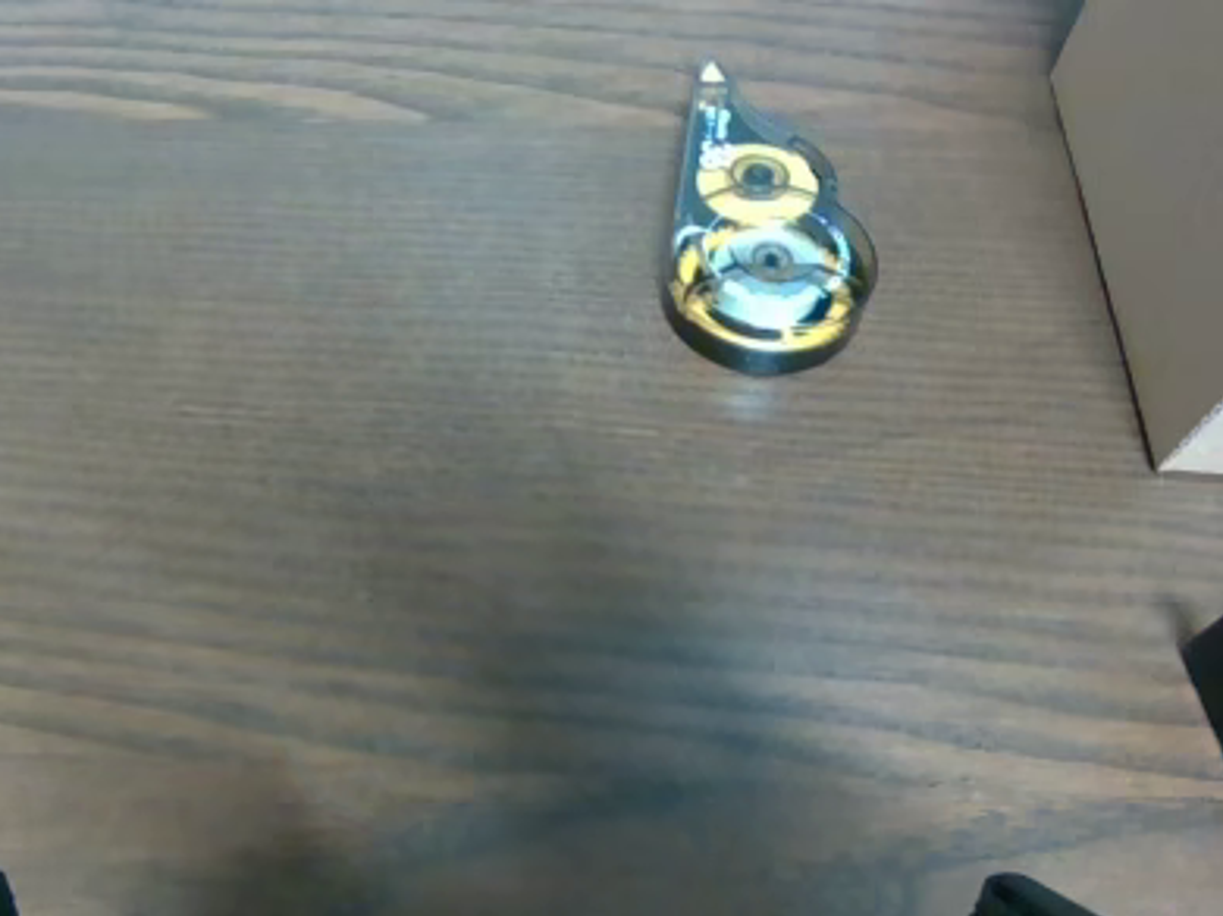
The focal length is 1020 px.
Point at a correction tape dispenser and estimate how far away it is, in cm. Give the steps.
Location: (757, 246)
Edges: (676, 210), (866, 234)
Span in pixels = √((866 − 676)² + (234 − 210)²) = 192 px
Physical span ≈ 4.4 cm
Distance from the camera = focal length × physical span / span in pixels = 1020 × 4.4 / 192 = 23.4 cm
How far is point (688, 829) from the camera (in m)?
0.181
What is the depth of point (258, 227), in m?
0.256
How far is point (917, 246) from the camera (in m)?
0.249
